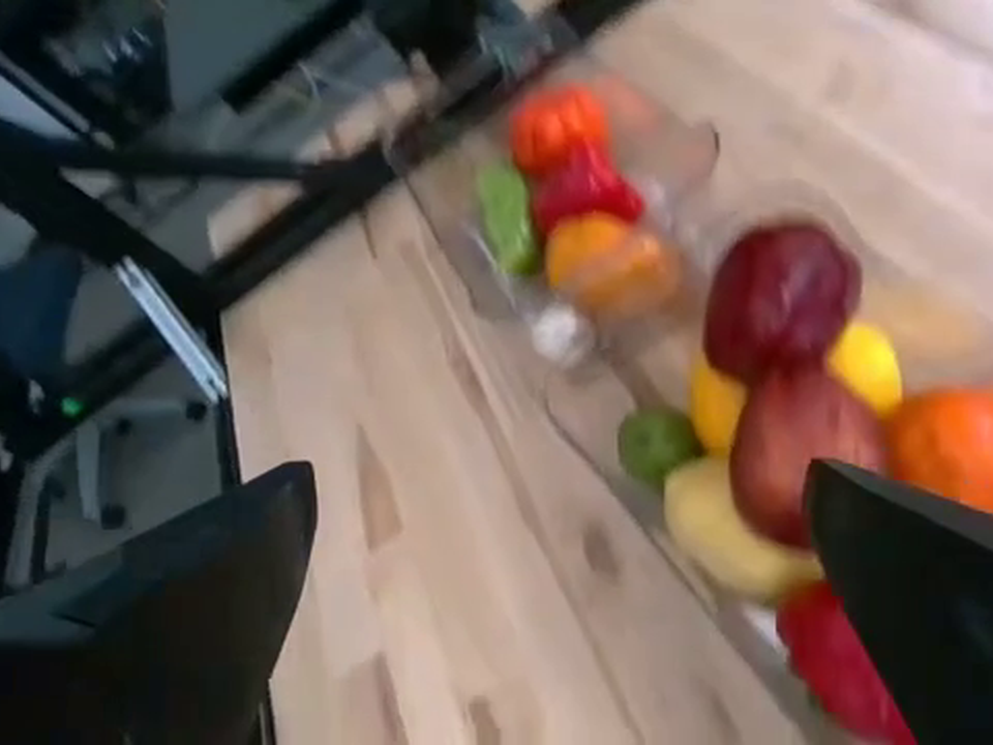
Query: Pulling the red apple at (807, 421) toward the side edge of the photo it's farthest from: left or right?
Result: left
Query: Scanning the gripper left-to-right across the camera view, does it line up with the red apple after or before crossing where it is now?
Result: after
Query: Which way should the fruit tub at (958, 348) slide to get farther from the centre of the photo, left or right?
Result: right
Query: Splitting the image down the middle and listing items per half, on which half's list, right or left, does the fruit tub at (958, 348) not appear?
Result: left
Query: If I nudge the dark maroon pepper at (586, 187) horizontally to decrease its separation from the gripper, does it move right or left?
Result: left
